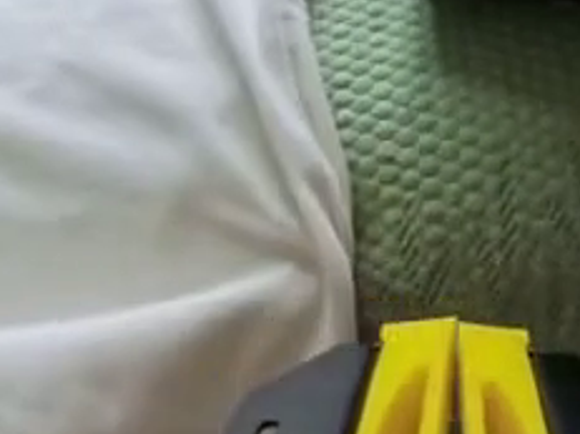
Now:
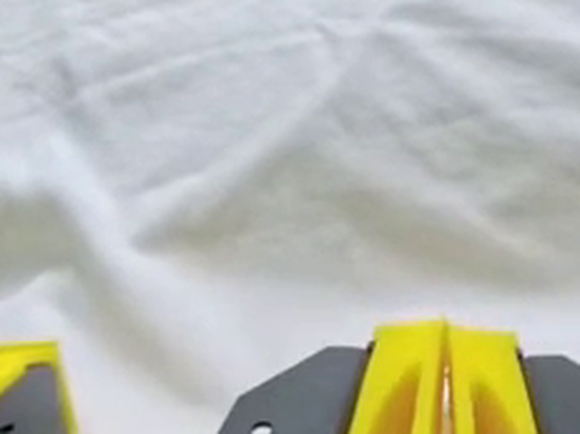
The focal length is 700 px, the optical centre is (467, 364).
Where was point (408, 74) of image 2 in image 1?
out of view
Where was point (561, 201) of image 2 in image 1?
out of view
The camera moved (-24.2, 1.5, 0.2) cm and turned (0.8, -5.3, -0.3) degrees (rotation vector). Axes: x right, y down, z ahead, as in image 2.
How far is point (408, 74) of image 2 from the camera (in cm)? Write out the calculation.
Match in image 1: out of view, so can't triangulate
Estimated depth ≈ 27.1 cm
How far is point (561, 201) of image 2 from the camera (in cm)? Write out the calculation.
Match in image 1: out of view, so can't triangulate
Estimated depth ≈ 25.6 cm
